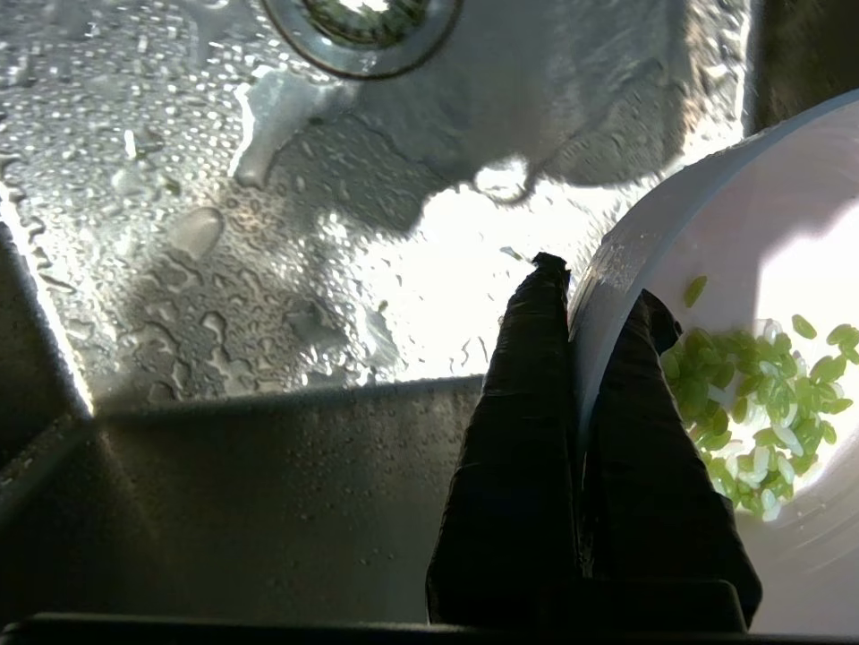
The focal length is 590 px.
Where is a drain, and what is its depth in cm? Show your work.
Position in the image: (365, 38)
Edges: (286, 38), (443, 38)
Apparent size = 443 - 286 = 157 px
Actual size ≈ 8.8 cm
Distance from the camera = focal length * actual size / apparent size = 590 * 8.8 / 157 = 33.1 cm
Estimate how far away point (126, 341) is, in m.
0.388
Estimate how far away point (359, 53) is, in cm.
33.4
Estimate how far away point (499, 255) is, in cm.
38.9
